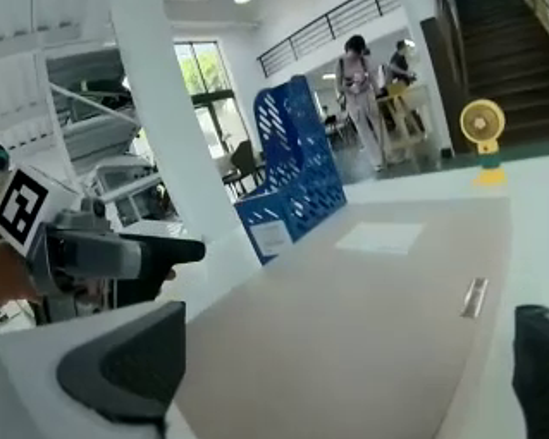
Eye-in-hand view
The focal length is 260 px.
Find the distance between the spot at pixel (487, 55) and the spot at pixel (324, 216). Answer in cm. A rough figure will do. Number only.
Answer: 362
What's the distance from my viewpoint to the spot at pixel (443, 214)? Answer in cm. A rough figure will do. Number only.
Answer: 25
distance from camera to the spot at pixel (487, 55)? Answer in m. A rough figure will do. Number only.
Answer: 2.12
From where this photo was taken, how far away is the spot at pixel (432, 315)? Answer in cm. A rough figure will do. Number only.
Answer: 15
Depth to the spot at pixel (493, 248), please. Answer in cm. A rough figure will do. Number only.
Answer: 17
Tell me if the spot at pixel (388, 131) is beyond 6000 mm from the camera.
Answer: no
